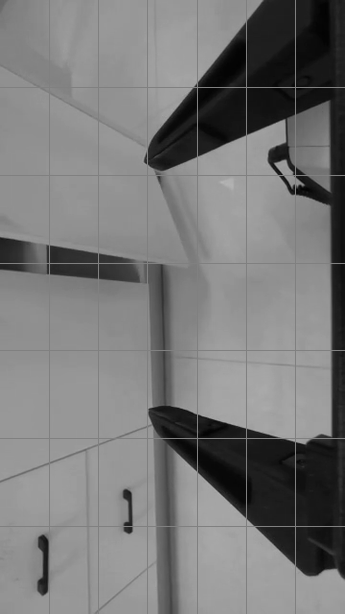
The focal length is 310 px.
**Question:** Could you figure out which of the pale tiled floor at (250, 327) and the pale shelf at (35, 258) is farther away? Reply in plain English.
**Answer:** The more distant is the pale tiled floor.

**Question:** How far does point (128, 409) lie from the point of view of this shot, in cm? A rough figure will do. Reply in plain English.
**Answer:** Depth: 78 cm.

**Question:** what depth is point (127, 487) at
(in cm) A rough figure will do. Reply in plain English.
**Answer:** Roughly 78 cm.

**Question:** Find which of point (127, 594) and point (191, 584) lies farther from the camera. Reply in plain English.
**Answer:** That's point (191, 584).

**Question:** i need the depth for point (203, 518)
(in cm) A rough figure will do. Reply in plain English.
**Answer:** It's roughly 86 cm from the lens.

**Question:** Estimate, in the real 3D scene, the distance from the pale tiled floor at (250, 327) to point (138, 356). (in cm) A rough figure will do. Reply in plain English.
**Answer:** They're about 30 cm apart.

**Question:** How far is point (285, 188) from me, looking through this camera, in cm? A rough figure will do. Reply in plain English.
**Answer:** Approximately 73 cm.

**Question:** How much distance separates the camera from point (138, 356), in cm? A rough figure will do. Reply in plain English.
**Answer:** Estimated at 82 cm.

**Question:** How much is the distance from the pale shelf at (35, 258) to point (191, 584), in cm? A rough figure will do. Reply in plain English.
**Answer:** Around 98 cm, point to point.

